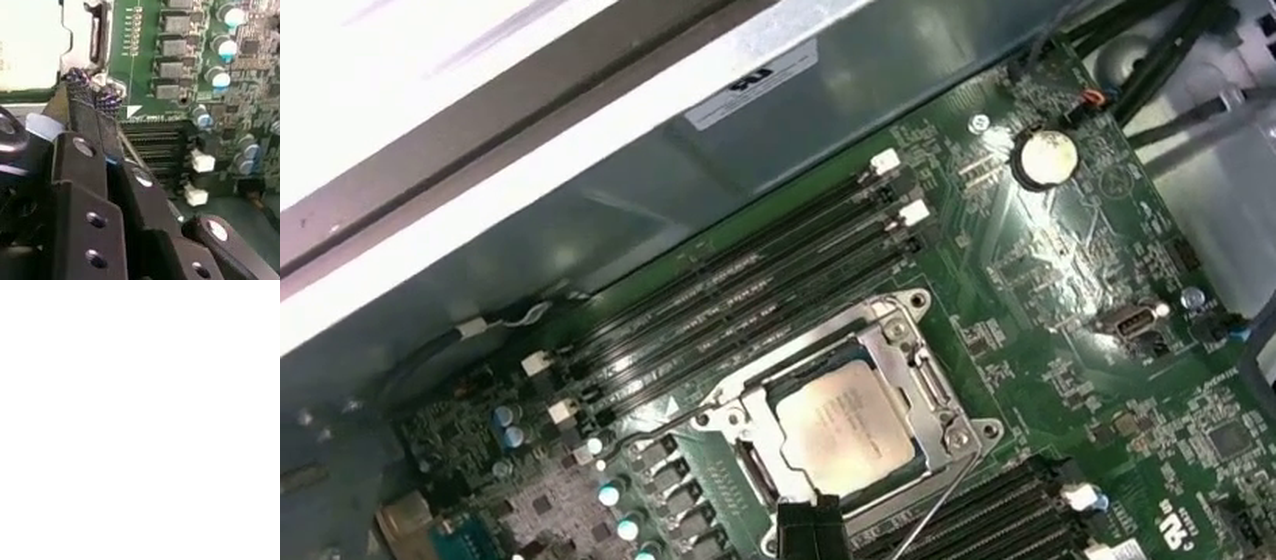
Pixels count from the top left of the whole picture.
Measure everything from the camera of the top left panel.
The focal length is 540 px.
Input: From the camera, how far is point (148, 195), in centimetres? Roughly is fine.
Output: About 12 centimetres
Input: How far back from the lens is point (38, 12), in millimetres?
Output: About 207 millimetres
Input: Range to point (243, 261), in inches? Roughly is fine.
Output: About 4 inches
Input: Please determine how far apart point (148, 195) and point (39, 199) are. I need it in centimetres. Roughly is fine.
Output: About 3 centimetres
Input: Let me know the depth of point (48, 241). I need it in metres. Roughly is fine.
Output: About 0.09 metres
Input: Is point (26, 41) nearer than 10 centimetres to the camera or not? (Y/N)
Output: N
